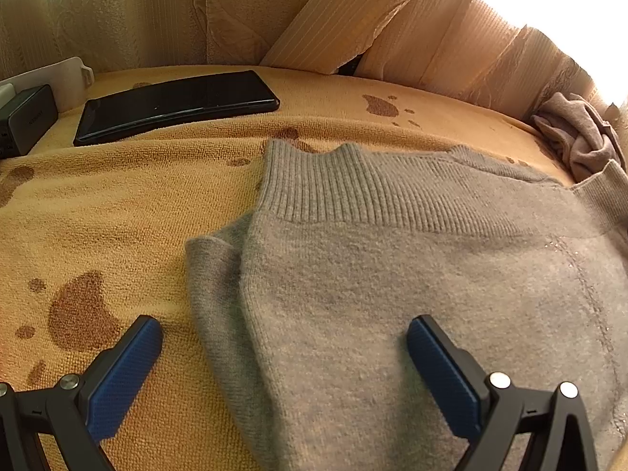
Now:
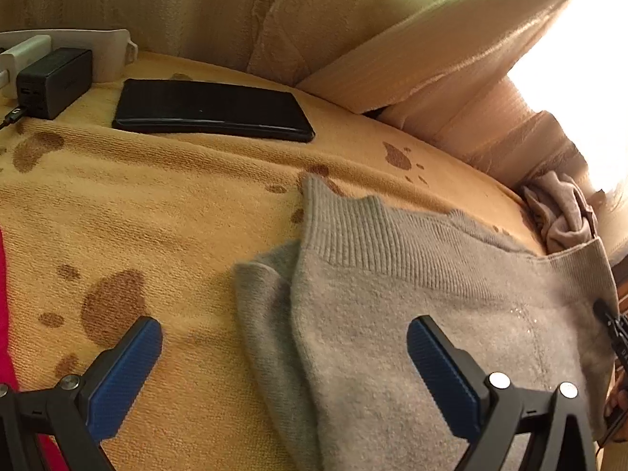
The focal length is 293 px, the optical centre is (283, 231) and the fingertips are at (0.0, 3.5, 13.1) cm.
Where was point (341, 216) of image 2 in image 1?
[308, 171]
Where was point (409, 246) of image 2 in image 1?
[396, 187]
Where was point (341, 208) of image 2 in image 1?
[309, 164]
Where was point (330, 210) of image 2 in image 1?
[294, 168]
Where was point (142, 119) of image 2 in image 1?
[100, 131]
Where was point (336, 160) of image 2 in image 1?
[305, 119]
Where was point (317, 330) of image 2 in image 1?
[275, 300]
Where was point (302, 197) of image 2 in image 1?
[269, 164]
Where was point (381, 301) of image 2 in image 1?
[365, 256]
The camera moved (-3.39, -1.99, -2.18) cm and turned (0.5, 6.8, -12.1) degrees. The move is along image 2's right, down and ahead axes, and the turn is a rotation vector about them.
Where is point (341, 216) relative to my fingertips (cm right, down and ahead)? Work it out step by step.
In image 1: (308, 171)
Lens distortion: small
With the camera's turn undone = (308, 171) rotated by (-0.5, -6.8, 12.1) degrees = (285, 177)
Shift in x = 285 − 341 = -56 px
Pixels from centre = 285 − 283 = 2 px
Depth = (focal length × move right − pixels from centre × move ahead) ÷ shift = (293 × (-3.39) − 2 × (-2.18)) ÷ (-56) = (-993.27 − (-4.36)) ÷ (-56) = -988.91 ÷ (-56) = 17.7 cm
Right of the camera = (x − centre x) × depth ÷ focal length = (341 − 283) × 17.7 ÷ 293 = 3.5 cm
Down from the camera = (y − centre y) × depth ÷ focal length = (216 − 231) × 17.7 ÷ 293 = -0.9 cm
Offset = (right, down, depth) − fingertips = (3.5, -0.9, 17.7) − (0.0, 3.5, 13.1) = (3.5, -4.4, 4.6) cm
Would closing now pinch that exact spot? no
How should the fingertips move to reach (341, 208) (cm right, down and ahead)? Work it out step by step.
In image 1: (309, 164)
Lens distortion: small
With the camera's turn undone = (309, 164) rotated by (-0.5, -6.8, 12.1) degrees = (287, 170)
Shift in x = 287 − 341 = -54 px
Pixels from centre = 287 − 283 = 4 px
Depth = (focal length × move right − pixels from centre × move ahead) ÷ shift = (293 × (-3.39) − 4 × (-2.18)) ÷ (-54) = (-993.27 − (-8.72)) ÷ (-54) = -984.55 ÷ (-54) = 18.2 cm
Right of the camera = (x − centre x) × depth ÷ focal length = (341 − 283) × 18.2 ÷ 293 = 3.6 cm
Down from the camera = (y − centre y) × depth ÷ focal length = (208 − 231) × 18.2 ÷ 293 = -1.4 cm
Offset = (right, down, depth) − fingertips = (3.6, -1.4, 18.2) − (0.0, 3.5, 13.1) = (3.6, -4.9, 5.1) cm
Would closing now pinch that exact spot? no
